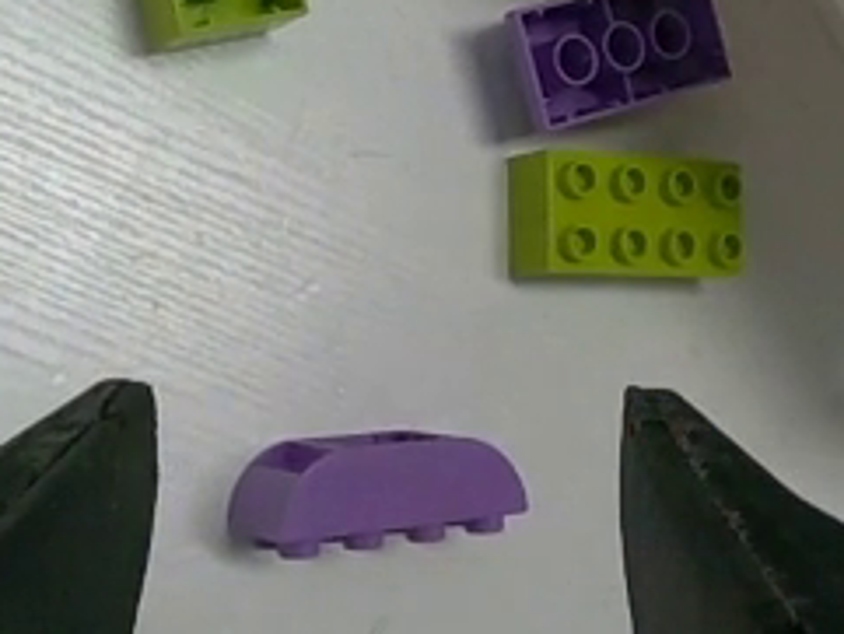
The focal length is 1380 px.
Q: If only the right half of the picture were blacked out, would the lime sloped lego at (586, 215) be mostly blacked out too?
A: Yes.
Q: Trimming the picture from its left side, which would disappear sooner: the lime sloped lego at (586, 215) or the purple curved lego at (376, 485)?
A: The purple curved lego.
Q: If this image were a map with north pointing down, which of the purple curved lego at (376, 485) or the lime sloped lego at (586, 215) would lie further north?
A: The purple curved lego.
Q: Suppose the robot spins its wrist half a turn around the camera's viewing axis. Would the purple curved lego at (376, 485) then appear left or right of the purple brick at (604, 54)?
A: Right.
